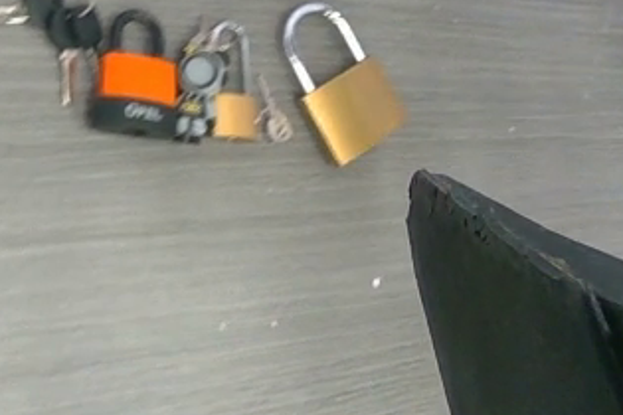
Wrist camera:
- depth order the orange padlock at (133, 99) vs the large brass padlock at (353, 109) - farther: large brass padlock
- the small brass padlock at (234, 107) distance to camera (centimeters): 45.7
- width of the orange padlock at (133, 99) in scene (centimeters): 4.3
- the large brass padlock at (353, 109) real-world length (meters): 0.100
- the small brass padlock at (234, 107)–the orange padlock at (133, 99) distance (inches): 2.7
